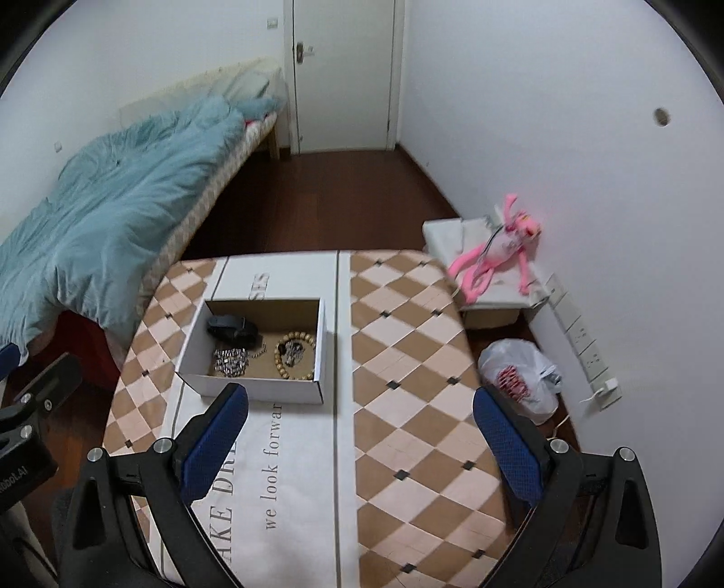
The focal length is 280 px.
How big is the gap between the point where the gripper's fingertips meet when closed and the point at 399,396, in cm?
24.0

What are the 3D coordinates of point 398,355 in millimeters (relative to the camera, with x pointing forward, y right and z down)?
(391, 55, 68)

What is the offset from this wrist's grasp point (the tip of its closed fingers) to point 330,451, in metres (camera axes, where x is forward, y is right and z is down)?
(0.172, -0.036, 0.135)

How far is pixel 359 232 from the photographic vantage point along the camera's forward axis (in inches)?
53.45

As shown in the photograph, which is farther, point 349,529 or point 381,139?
point 381,139

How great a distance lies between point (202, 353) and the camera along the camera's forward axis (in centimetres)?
34.5

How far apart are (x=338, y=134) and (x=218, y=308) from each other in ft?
7.577

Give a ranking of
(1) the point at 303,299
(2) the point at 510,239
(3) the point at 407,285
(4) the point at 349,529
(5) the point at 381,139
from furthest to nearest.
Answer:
1. (5) the point at 381,139
2. (2) the point at 510,239
3. (3) the point at 407,285
4. (1) the point at 303,299
5. (4) the point at 349,529

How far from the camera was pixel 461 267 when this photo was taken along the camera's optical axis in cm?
88.7

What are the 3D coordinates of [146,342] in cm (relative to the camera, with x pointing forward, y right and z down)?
(38.5, -37.4, 6.0)

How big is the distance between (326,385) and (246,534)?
227 mm

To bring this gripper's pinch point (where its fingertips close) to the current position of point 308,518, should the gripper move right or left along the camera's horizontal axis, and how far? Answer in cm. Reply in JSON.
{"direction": "left", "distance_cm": 5.8}

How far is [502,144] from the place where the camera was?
0.837m

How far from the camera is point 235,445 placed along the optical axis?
11.63 inches

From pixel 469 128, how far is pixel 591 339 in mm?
1049

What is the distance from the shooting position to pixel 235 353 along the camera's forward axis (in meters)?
0.378

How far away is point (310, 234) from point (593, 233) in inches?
47.24

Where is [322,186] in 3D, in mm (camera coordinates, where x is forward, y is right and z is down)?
(1713, -246, -805)

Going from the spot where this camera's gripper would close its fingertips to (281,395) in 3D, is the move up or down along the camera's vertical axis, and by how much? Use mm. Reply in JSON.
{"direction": "down", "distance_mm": 68}

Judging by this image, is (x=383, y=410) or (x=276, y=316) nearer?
(x=383, y=410)

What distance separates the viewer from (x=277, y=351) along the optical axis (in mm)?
381

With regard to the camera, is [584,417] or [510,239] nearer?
[584,417]

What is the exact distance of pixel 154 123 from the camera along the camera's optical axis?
1.156 meters

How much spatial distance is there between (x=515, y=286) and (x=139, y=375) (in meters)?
1.036

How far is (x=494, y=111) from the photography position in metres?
0.808

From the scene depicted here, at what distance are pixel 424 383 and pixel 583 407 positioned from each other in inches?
25.66

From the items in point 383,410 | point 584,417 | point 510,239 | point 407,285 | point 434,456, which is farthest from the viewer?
point 510,239
